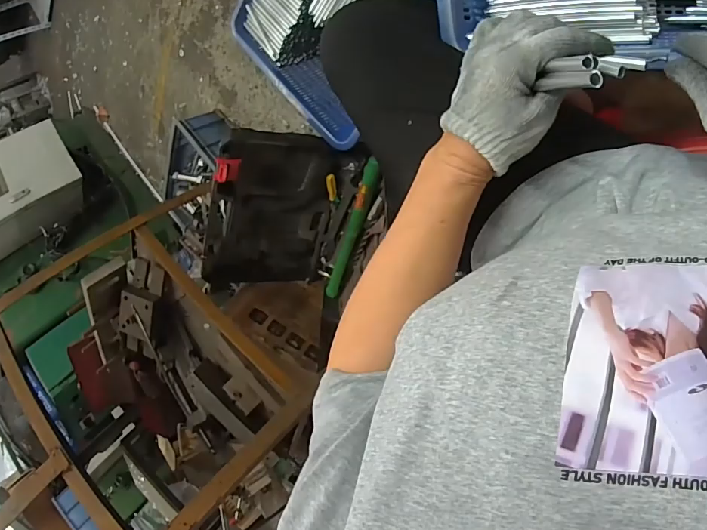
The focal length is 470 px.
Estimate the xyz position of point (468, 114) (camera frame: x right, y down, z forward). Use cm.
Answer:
(7.3, -10.1, 29.4)

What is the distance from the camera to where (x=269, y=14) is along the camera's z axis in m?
0.857

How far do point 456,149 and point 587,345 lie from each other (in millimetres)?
186

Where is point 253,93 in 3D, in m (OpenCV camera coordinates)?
(-0.291, -0.433, 1.151)

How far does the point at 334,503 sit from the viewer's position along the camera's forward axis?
0.753 feet

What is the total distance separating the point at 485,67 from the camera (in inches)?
10.89

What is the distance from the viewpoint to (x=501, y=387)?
185 millimetres

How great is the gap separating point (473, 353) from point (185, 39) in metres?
1.437

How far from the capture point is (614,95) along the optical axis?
641 mm

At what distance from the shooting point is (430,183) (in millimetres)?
327

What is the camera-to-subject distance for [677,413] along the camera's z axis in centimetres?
13.1

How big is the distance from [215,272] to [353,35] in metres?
0.981

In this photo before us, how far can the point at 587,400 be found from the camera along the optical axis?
0.161m

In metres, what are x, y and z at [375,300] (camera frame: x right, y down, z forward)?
(0.016, 0.025, 0.339)

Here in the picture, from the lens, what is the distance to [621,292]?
0.573 feet
